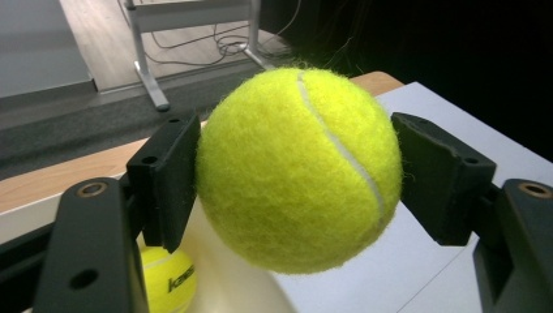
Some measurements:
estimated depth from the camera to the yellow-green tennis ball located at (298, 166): 77 millimetres
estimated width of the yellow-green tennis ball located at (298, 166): 67 millimetres
